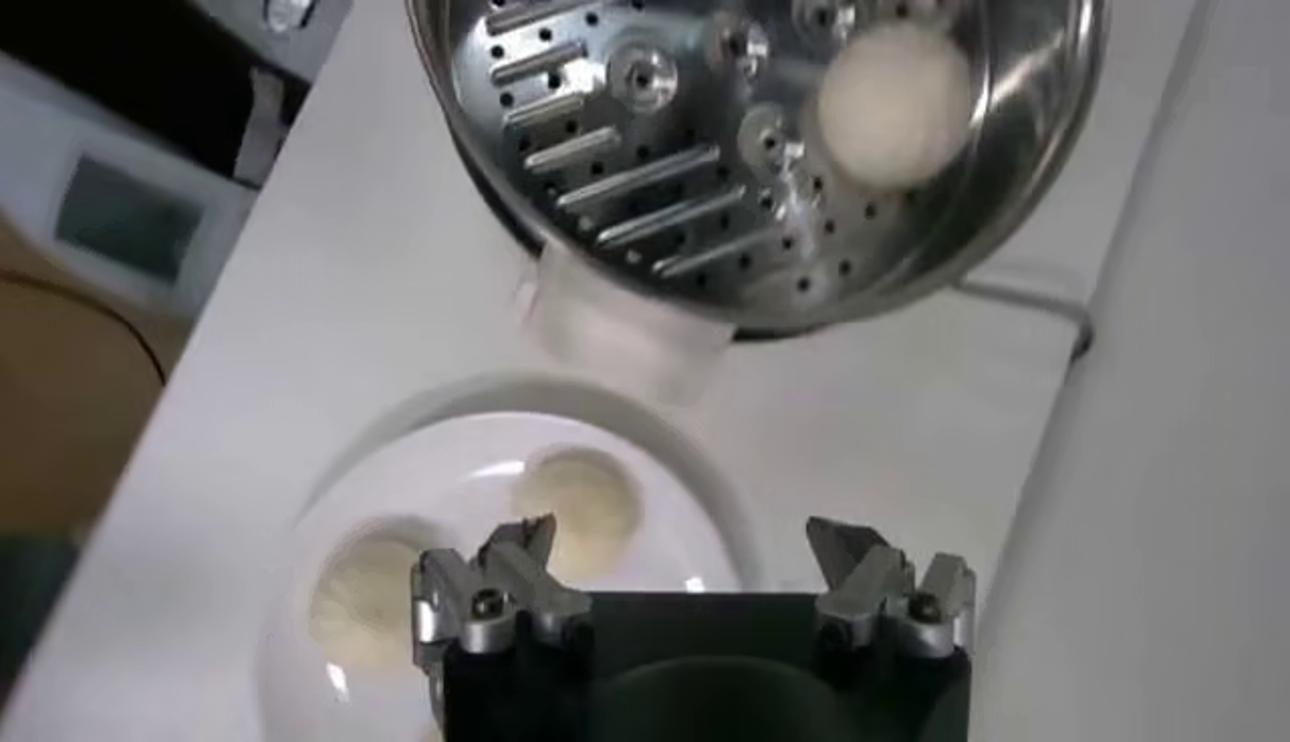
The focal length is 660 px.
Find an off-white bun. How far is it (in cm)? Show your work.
Pixel: (893, 103)
Endpoints: (819, 105), (972, 105)
Size in pixels = 972 - 819 = 153 px
Actual size ≈ 7.1 cm
Depth = focal length · actual size / size in pixels = 660 · 7.1 / 153 = 30.6 cm
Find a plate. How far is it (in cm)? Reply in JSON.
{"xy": [424, 492], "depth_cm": 43.5}
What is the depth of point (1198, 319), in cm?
47.3
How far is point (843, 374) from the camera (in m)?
0.490
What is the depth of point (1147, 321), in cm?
48.6
